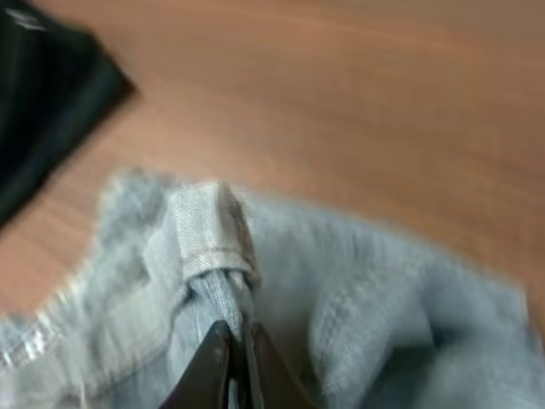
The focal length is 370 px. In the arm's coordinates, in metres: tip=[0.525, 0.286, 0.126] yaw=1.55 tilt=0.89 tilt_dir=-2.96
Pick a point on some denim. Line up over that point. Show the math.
Denim: pixel (401, 330)
Spot straight below the gripper: (296, 357)
Gap right in the image ≈ 0.053 m
Gap up in the image ≈ 0.012 m
Image right, in the arm's axes = (cos(yaw), sin(yaw)) = (cos(1.55), sin(1.55)) = (0.021, 1.000)
Image up, in the arm's axes = (-sin(yaw), cos(yaw)) = (-1.000, 0.021)
Move = gap right × image right + gap up × image up = 0.053 × (0.021, 1.000) + 0.012 × (-1.000, 0.021) = (-0.011, 0.053) m
Target = tip + move = (0.525, 0.286) + (-0.011, 0.053) = (0.514, 0.339) m
Length of the move = √((-0.011)² + 0.053²) = 0.054 m
Lined up already (within 0.02 m)? 0.054 ≥ 0.02, so no
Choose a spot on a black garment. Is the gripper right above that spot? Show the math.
Black garment: pixel (2, 90)
Spot straight below the gripper: (296, 357)
Gap right in the image ≈ -0.231 m
Gap up in the image ≈ 0.204 m
Image right, in the arm's axes = (cos(yaw), sin(yaw)) = (cos(1.55), sin(1.55)) = (0.021, 1.000)
Image up, in the arm's axes = (-sin(yaw), cos(yaw)) = (-1.000, 0.021)
Move = gap right × image right + gap up × image up = -0.231 × (0.021, 1.000) + 0.204 × (-1.000, 0.021) = (-0.209, -0.227) m
Target = tip + move = (0.525, 0.286) + (-0.209, -0.227) = (0.316, 0.059) m
Length of the move = √((-0.209)² + (-0.227)²) = 0.309 m
Lined up (within 0.02 m)? 0.309 ≥ 0.02, so no
